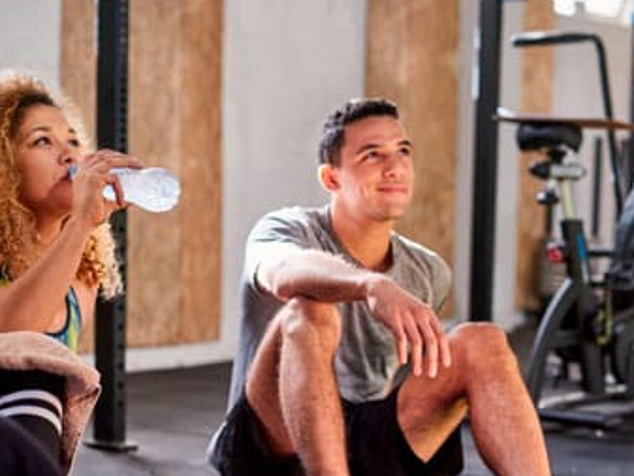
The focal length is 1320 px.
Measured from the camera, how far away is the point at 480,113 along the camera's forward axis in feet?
12.7

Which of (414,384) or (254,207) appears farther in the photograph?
(254,207)

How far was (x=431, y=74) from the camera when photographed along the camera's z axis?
5421 mm

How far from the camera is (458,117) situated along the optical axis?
564cm

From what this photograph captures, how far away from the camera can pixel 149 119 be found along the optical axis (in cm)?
442

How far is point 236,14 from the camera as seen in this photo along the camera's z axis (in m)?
4.65

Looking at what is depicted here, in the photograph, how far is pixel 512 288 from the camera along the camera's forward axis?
20.2ft

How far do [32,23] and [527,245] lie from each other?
10.4 ft

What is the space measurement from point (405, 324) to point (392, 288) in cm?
7

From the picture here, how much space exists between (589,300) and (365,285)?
86.5 inches

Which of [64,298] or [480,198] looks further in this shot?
[480,198]

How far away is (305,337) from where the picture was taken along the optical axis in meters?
2.06

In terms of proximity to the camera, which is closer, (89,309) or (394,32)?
(89,309)

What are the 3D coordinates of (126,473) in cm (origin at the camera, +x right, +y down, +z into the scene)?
(-44, 54, 302)

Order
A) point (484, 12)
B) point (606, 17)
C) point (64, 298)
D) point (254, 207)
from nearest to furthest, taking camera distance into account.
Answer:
point (64, 298)
point (484, 12)
point (254, 207)
point (606, 17)

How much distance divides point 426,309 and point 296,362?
1.30 ft

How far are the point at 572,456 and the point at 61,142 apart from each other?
1.89 meters

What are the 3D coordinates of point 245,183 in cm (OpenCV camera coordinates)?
(-26, -20, 473)

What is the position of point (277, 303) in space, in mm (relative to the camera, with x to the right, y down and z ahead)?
(-67, 111, 2218)

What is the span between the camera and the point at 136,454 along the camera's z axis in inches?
126

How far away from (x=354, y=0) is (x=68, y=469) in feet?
12.3

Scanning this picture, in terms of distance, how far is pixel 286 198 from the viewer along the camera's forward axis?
4811mm

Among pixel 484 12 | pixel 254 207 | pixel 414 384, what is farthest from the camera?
pixel 254 207
